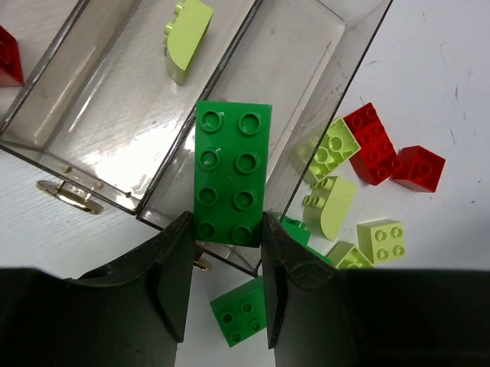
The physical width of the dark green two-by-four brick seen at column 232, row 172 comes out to 31 mm.
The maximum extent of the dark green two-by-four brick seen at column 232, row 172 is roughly 62 mm.
